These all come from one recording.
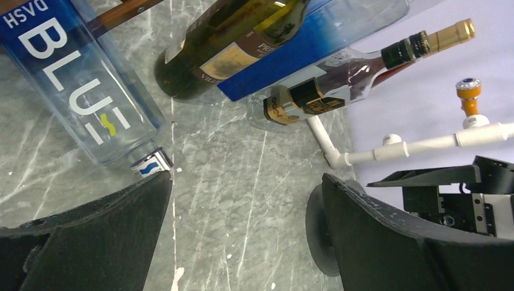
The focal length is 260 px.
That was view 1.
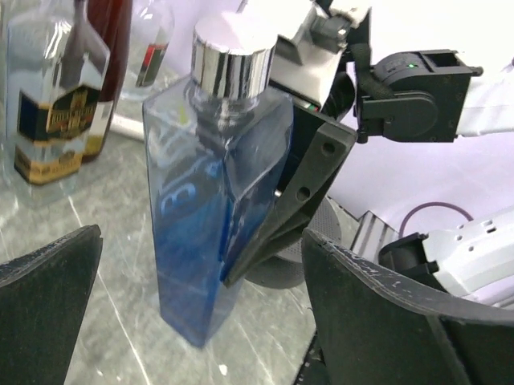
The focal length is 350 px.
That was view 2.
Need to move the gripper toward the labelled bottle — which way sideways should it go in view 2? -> Left.
